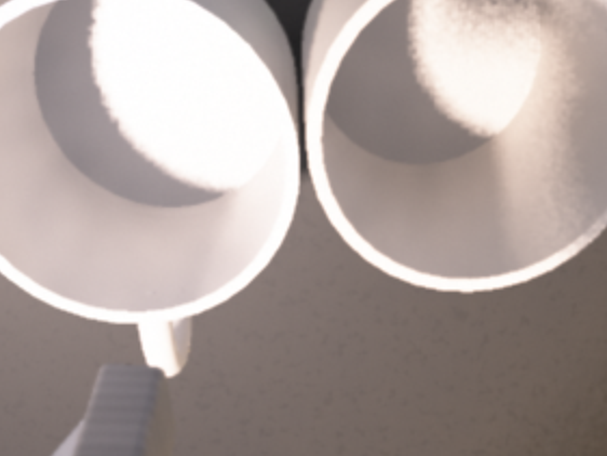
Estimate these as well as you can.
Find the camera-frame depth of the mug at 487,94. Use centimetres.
28.3 centimetres
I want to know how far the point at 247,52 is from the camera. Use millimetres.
199 millimetres
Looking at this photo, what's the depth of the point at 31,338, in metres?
0.325 metres
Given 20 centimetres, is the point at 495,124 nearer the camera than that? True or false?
false
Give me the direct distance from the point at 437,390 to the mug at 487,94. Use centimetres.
12.8 centimetres
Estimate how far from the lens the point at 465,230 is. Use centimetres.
23.9 centimetres
